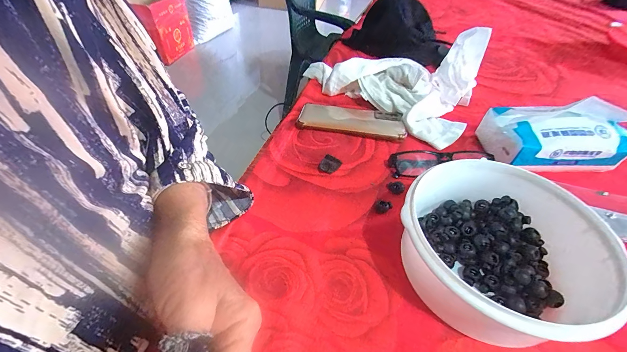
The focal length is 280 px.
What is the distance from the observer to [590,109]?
0.348 m

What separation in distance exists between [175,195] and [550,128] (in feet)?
1.444

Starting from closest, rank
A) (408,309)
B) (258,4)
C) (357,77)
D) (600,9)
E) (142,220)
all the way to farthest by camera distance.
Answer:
1. (142,220)
2. (408,309)
3. (357,77)
4. (600,9)
5. (258,4)

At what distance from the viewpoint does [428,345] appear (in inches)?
9.21

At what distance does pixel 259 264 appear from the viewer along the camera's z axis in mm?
278

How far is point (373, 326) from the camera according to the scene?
24.6 centimetres

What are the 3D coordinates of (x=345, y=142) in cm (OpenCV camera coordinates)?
(4.6, -4.9, 41.1)

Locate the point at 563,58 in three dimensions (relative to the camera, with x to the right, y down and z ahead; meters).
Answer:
(0.547, -0.257, 0.619)

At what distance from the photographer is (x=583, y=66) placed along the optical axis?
0.609 meters

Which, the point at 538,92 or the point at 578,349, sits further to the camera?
the point at 538,92

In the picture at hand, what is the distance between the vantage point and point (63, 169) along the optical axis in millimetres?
163

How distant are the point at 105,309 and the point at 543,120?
0.488 meters

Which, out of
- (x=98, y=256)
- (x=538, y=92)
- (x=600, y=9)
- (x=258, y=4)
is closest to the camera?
(x=98, y=256)

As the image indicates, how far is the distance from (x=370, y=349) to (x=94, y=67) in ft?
0.948

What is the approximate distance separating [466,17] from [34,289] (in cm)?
104.3

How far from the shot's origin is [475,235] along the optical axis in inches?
11.03

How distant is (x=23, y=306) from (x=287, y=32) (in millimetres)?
2464

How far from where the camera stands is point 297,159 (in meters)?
0.389

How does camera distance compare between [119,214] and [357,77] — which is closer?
[119,214]

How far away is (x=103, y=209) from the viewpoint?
0.184m

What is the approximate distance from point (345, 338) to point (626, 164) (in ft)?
1.504

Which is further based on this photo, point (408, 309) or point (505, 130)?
point (505, 130)

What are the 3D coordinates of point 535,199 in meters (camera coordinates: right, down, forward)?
(0.216, 0.023, 0.275)
